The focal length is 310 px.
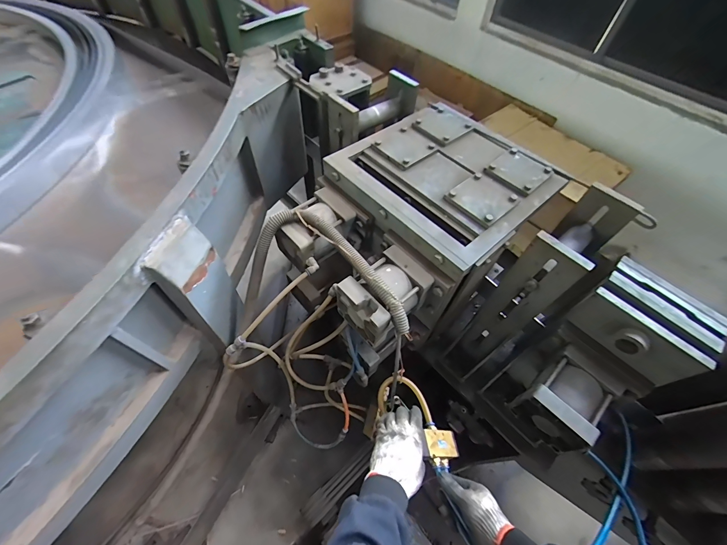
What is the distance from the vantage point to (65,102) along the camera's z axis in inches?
53.12

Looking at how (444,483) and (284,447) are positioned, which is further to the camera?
(284,447)

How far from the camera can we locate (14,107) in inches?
51.90

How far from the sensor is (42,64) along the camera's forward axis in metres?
1.459

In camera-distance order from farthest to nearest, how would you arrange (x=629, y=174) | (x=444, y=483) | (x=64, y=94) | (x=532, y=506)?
(x=64, y=94) > (x=532, y=506) > (x=629, y=174) > (x=444, y=483)

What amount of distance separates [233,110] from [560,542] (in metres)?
1.895

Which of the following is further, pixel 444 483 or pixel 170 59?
pixel 170 59

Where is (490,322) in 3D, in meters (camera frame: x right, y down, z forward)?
(0.363, 0.142, 0.881)

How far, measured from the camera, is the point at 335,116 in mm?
883

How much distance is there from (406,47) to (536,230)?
1262 millimetres

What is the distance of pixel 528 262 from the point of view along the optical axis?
688mm

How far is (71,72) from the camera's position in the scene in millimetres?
1444

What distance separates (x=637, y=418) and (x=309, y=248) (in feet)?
2.949

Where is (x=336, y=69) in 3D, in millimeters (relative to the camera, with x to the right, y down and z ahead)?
(-86, -637, 966)

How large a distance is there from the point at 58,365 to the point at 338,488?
3.289 feet

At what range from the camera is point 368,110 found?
0.925 metres

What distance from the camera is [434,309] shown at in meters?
0.764

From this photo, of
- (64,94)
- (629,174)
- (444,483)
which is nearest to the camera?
(444,483)

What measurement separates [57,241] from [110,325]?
900 mm

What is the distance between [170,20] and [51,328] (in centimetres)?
178.8

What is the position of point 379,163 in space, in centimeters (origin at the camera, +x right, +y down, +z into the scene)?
(4.4, -29.1, 82.1)

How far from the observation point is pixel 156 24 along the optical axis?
1650mm

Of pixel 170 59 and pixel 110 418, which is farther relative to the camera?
pixel 170 59
